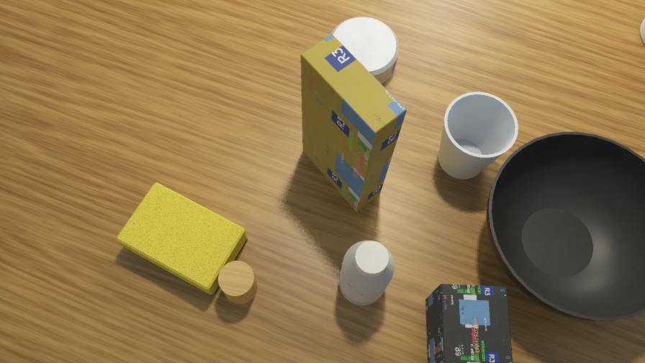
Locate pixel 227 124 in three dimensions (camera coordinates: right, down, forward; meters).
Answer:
(-0.112, -0.067, 0.682)

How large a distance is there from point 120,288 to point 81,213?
0.322 feet

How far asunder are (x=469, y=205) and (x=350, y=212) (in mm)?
134

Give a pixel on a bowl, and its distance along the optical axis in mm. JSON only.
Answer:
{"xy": [572, 225], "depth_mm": 640}

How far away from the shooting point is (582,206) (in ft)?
2.115

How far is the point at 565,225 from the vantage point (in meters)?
0.640

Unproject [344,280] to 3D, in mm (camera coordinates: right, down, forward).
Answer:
(21, 96, 559)

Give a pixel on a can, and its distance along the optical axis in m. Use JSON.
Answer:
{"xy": [370, 45], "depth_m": 0.687}

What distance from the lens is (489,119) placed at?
634mm

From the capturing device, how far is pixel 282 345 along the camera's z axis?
588 millimetres

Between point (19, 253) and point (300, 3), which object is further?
point (300, 3)

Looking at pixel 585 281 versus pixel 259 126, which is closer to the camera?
pixel 585 281

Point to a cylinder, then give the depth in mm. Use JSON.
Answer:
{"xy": [237, 281], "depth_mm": 568}

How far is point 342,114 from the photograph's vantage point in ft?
1.636

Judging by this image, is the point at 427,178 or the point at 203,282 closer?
the point at 203,282

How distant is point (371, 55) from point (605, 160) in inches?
11.09

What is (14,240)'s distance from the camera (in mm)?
624

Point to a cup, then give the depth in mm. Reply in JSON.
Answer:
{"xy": [475, 133], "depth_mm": 663}

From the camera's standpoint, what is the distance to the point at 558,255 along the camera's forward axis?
62.7 cm

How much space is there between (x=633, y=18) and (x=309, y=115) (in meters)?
0.479

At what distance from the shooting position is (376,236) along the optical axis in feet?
2.081
